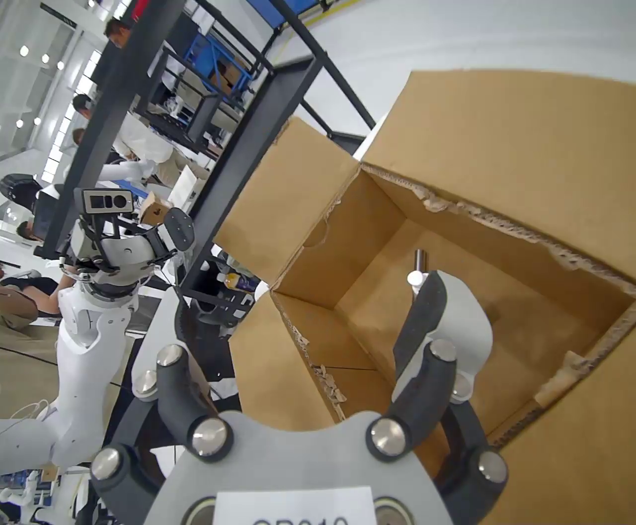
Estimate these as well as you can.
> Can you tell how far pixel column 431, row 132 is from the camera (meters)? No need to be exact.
0.25 m
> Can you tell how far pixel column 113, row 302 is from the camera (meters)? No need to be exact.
0.37 m
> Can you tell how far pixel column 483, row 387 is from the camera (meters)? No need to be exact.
0.27 m
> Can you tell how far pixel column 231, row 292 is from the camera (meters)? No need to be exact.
0.90 m
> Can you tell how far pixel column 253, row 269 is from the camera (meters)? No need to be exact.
0.39 m
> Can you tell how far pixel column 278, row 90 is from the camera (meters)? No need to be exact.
0.73 m
